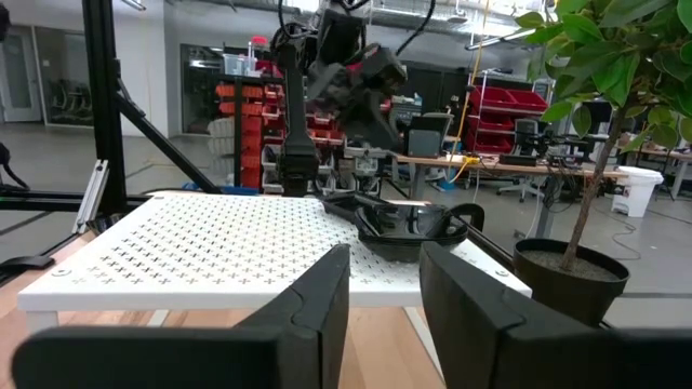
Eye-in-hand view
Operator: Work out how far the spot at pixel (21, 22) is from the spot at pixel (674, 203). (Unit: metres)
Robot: 8.1
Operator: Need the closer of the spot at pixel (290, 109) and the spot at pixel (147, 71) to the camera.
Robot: spot at pixel (290, 109)
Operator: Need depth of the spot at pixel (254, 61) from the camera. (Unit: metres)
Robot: 2.8
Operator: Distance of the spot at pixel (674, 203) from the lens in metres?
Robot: 4.6
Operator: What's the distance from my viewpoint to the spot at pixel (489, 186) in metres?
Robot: 4.4
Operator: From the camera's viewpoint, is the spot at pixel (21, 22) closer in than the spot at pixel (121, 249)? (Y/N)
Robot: N
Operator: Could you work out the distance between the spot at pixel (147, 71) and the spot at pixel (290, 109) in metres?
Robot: 4.5
